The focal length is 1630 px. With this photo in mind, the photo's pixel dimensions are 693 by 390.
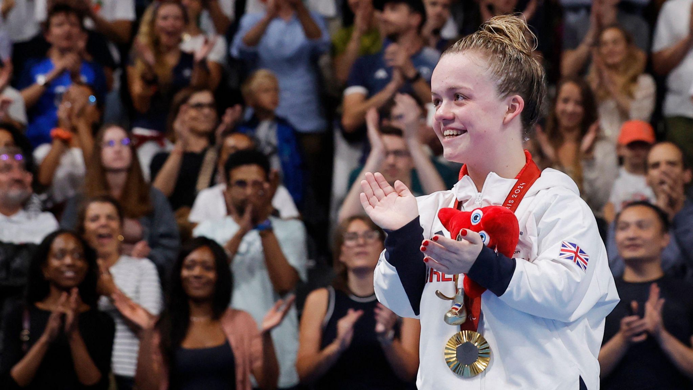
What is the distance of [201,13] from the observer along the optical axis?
14.7 meters

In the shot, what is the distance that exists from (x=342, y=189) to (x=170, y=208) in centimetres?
163

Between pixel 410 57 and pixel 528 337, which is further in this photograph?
pixel 410 57

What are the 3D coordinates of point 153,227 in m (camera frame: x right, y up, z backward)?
(-1.33, -0.23, -11.27)

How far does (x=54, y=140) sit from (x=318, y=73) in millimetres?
2470

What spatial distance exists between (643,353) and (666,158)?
2195 millimetres

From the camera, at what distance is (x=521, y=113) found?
14.5 feet

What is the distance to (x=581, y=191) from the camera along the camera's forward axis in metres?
11.5

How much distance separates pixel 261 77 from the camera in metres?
13.2

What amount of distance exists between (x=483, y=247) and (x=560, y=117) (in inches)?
336

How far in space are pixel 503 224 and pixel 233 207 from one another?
751 centimetres

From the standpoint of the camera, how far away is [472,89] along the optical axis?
422 centimetres

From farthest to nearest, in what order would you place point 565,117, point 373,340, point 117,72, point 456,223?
1. point 117,72
2. point 565,117
3. point 373,340
4. point 456,223

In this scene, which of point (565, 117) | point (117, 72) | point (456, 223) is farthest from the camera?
point (117, 72)

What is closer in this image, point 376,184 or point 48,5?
point 376,184

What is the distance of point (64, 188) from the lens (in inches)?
487

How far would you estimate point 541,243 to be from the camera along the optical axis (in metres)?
4.12

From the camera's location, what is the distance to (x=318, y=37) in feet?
44.7

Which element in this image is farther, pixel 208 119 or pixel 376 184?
pixel 208 119

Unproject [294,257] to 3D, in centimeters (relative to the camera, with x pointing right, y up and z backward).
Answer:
(-36, -43, -1116)

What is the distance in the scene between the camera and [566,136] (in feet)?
40.0

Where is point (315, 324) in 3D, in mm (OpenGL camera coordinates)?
(-189, -792, -9961)

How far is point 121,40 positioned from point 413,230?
11.2 metres
